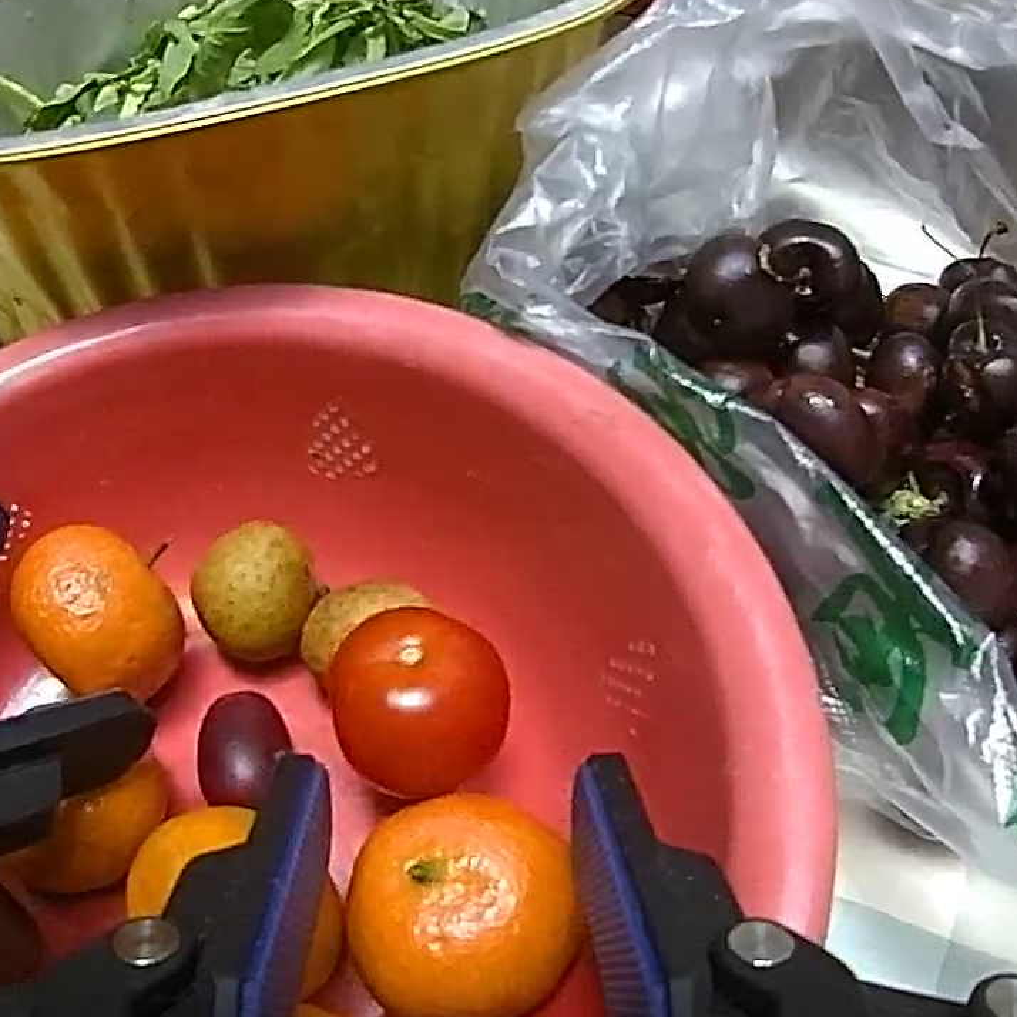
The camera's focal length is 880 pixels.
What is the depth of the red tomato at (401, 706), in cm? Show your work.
True span ~ 3.1 cm
Opposite edges: (333, 727), (508, 674)
Apparent span = sqrt((508 - 333)**2 + (727 - 674)**2) = 183 px
Depth = focal length * true span / apparent span = 880 * 3.1 / 183 = 14.9 cm
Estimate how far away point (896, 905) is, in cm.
14.9
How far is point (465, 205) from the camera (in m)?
0.196
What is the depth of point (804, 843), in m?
0.104
